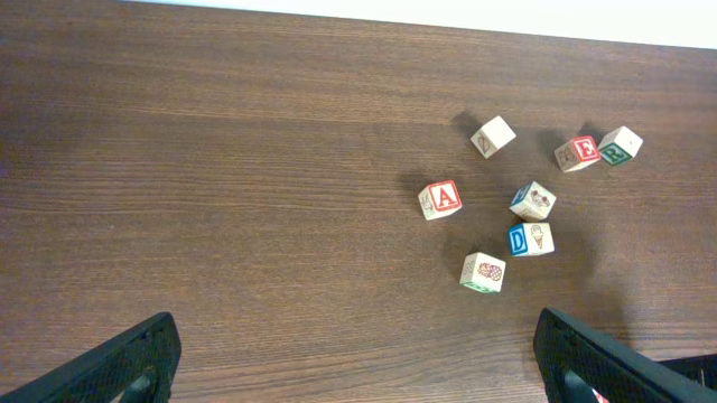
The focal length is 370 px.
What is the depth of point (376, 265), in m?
0.37
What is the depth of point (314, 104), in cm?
41.5
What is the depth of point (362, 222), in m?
0.38
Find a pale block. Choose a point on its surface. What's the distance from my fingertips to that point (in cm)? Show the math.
Where the fingertips would meet: at (355, 331), depth ~ 9.5 cm
Pale block: at (484, 268), depth ~ 35.4 cm
Forward = object depth - fingertip depth = 35.4 - 9.5 = 25.9 cm
Right of the fingertips ~ 12.3 cm
Down from the fingertips ~ 3.0 cm
Straight-line distance = sqrt(forward**2 + right**2 + down**2) = sqrt(25.9**2 + 12.3**2 + 3.0**2) = 28.8 cm
